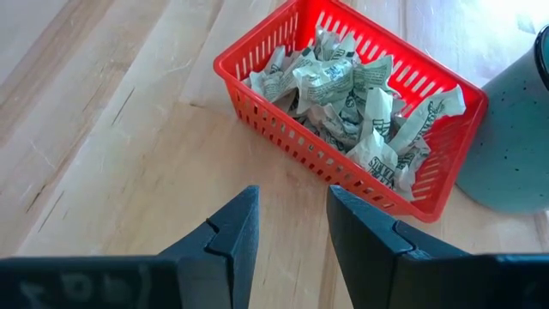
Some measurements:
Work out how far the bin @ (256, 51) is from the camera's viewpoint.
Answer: about 18.9cm
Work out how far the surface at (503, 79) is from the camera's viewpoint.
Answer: about 17.7cm
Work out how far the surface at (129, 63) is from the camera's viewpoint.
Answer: about 21.8cm
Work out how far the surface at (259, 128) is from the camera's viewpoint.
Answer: about 19.8cm
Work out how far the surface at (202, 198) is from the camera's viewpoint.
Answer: about 18.3cm
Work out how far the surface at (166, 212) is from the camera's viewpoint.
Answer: about 17.5cm
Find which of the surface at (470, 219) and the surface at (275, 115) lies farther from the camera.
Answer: the surface at (470, 219)
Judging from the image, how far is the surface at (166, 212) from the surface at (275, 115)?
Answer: about 9.2cm
